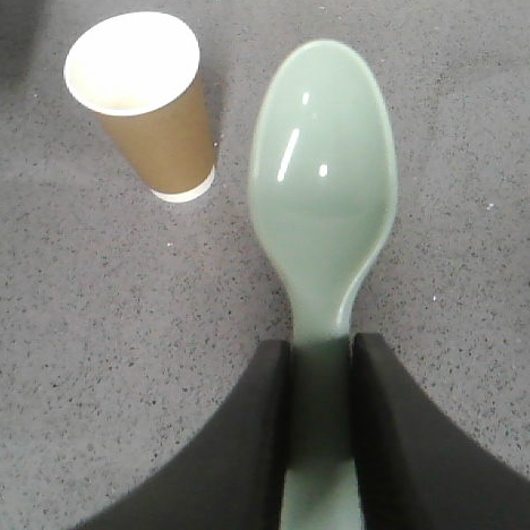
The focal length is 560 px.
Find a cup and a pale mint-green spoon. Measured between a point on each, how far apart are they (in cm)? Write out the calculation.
Cup: at (130, 68), depth ≈ 41.0 cm
Pale mint-green spoon: at (322, 189), depth ≈ 16.2 cm
Offset in the image plane ≈ 17.6 cm
Depth offset = 41.0 - 16.2 = 24.8 cm
Distance = sqrt(offset in the image plane^2 + depth offset^2) = sqrt(17.6^2 + 24.8^2) = 30.4 cm
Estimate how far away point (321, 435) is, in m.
0.109
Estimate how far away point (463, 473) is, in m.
0.069
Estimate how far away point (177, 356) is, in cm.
40.6
